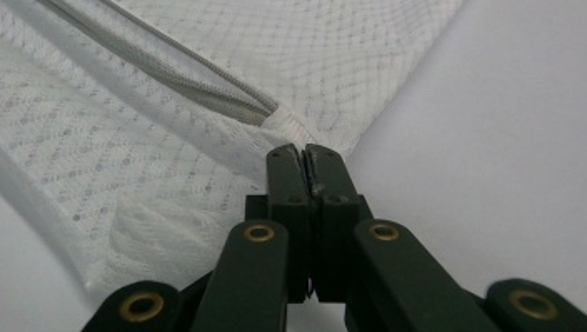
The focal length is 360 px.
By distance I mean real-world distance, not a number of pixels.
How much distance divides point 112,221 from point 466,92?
0.550ft

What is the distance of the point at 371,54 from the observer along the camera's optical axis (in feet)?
0.606

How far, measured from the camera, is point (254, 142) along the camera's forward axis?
12.8 cm

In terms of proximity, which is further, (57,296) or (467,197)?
(467,197)

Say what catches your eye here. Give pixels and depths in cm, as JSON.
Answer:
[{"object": "zipper", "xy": [142, 57], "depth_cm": 16.0}]

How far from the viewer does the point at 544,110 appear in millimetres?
182

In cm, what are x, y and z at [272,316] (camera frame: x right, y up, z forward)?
(-0.3, -2.1, 5.2)

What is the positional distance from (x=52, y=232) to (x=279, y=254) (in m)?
0.072

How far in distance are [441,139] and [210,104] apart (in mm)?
103

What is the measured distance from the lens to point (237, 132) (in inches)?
5.14

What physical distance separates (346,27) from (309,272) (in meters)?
0.155

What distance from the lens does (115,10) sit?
17.2cm

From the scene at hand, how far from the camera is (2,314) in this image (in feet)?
0.344

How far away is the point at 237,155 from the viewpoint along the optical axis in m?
0.127

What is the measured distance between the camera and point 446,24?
0.208 meters

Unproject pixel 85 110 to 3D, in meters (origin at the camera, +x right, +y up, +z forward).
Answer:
(-0.081, 0.021, 0.137)

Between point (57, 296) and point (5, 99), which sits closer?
point (57, 296)
